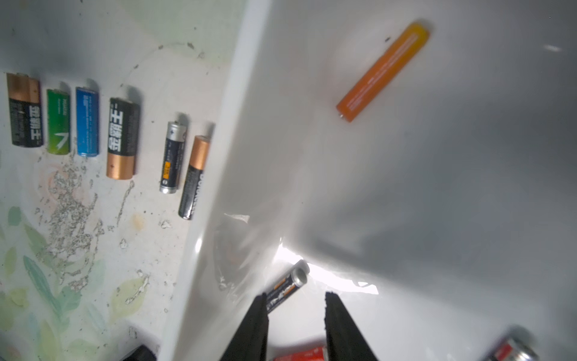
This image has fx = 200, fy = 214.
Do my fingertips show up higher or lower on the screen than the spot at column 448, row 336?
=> Higher.
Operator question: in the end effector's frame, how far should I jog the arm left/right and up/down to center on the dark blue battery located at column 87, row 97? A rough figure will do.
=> Left by 14 centimetres, up by 8 centimetres.
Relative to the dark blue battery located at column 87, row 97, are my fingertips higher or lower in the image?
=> Lower.
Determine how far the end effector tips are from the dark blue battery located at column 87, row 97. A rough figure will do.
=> 18 centimetres.
